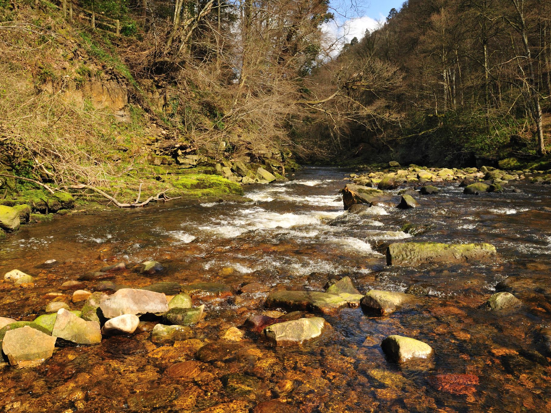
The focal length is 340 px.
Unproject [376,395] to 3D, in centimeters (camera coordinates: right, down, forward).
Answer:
(72, 134, 239)

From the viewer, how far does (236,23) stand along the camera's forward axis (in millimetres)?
21663

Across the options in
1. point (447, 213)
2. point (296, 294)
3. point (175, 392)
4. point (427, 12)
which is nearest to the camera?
point (175, 392)

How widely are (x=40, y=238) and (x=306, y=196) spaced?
29.0 ft

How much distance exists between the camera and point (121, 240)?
6.92 metres

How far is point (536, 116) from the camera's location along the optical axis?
1721cm

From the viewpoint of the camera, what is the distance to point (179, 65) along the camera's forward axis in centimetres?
1773

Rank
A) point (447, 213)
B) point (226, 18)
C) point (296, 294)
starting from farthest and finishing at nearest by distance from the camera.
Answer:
point (226, 18), point (447, 213), point (296, 294)

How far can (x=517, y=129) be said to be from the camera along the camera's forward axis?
64.6 ft

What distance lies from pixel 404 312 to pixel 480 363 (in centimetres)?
99

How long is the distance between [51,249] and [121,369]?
4.43m

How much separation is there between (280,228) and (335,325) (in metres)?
4.38

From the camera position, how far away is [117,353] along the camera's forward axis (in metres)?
2.97

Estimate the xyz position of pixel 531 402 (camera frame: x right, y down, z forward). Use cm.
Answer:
(173, 132, 225)

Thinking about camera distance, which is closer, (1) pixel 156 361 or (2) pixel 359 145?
(1) pixel 156 361

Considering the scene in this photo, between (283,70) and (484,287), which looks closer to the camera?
(484,287)

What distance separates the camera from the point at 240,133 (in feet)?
59.2

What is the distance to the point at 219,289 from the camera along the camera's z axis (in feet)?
14.3

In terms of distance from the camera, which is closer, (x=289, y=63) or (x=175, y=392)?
(x=175, y=392)

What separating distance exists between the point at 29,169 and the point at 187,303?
7040 millimetres

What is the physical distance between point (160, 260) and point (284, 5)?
1443 cm

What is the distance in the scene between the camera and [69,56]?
12998 mm

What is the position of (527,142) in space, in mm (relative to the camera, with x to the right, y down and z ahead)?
(14152, -3607, 18725)
